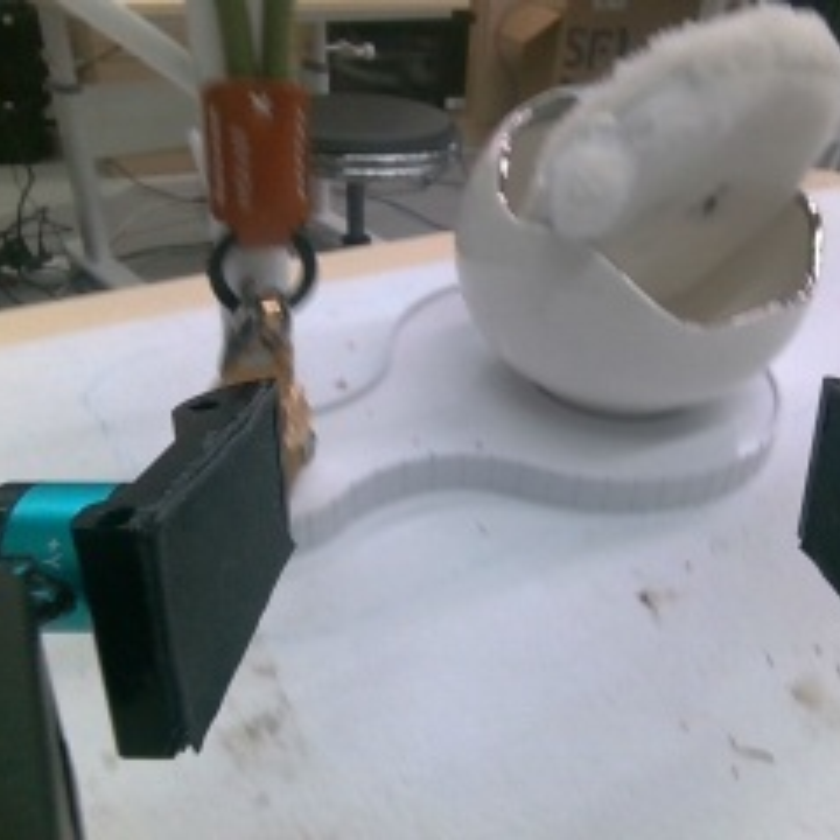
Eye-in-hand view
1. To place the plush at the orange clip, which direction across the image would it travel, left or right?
Left
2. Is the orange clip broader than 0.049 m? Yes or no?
No
